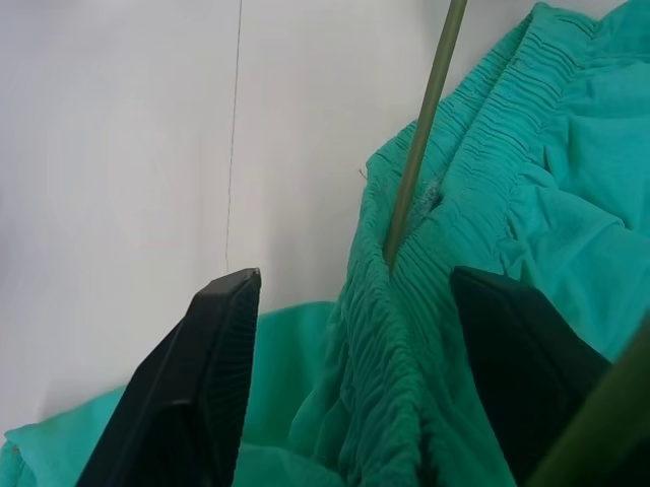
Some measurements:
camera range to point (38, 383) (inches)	9.2
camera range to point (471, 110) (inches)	5.8
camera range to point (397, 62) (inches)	7.8
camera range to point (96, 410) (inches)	8.3
